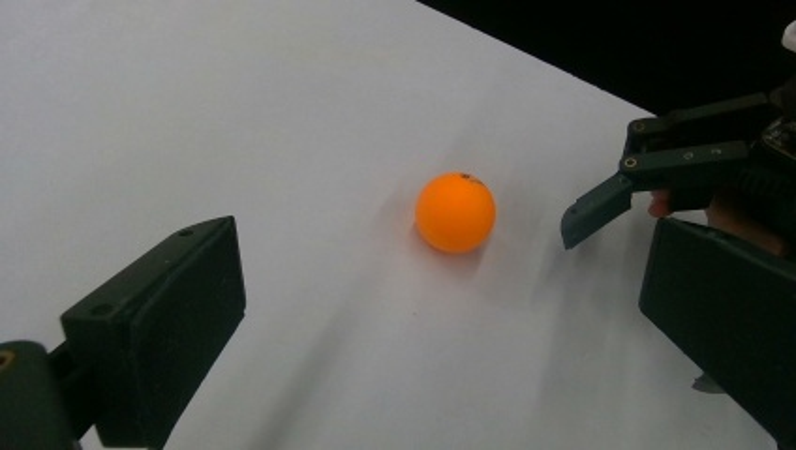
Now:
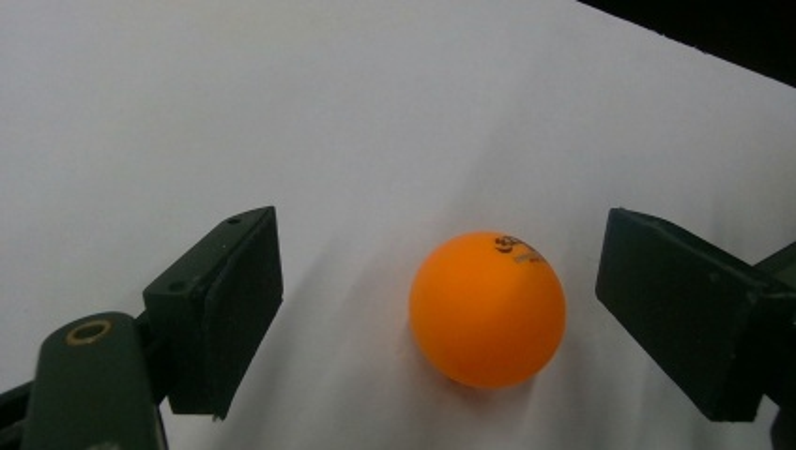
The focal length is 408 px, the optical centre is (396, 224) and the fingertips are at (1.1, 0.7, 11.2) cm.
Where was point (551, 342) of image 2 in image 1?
[489, 222]
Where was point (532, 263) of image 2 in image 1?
[477, 185]
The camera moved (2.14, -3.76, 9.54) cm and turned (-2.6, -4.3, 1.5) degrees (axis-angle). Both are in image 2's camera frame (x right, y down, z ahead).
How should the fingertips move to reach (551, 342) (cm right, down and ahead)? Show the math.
Match in image 1: (489, 222)
Lens distortion: small
Without the rotation = (489, 222) rotated by (2.6, 4.3, -1.5) degrees = (522, 200)
Disparity in y = 200 − 342 = -142 px
Pixels from centre = 200 − 224 = -24 px
Depth = (focal length × move down − pixels from centre × move ahead) / disparity = (408 × (-3.76) − (-24) × 9.54) / (-142) = (-1534.08 − (-228.96)) / (-142) = -1305.12 / (-142) = 9.2 cm
Right of the camera = (x − centre x) × depth / focal length = (551 − 396) × 9.2 / 408 = 3.5 cm
Down from the camera = (y − centre y) × depth / focal length = (342 − 224) × 9.2 / 408 = 2.7 cm
From the fingertips = (right, down, depth) − fingertips = (3.5, 2.7, 9.2) − (1.1, 0.7, 11.2) = (2.4, 2.0, -2.0) cm
Between the fingers? maybe
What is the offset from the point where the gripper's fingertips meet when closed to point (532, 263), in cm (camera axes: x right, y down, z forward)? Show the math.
Match in image 1: (477, 185)
Lens distortion: small
Without the rotation = (477, 185) rotated by (2.6, 4.3, -1.5) degrees = (509, 163)
Disparity in y = 163 − 263 = -100 px
Pixels from centre = 163 − 224 = -61 px
Depth = (focal length × move down − pixels from centre × move ahead) / disparity = (408 × (-3.76) − (-61) × 9.54) / (-100) = (-1534.08 − (-581.94)) / (-100) = -952.14 / (-100) = 9.5 cm
Right of the camera = (x − centre x) × depth / focal length = (532 − 396) × 9.5 / 408 = 3.2 cm
Down from the camera = (y − centre y) × depth / focal length = (263 − 224) × 9.5 / 408 = 0.9 cm
From the fingertips = (right, down, depth) − fingertips = (3.2, 0.9, 9.5) − (1.1, 0.7, 11.2) = (2.1, 0.2, -1.7) cm
Between the fingers? maybe
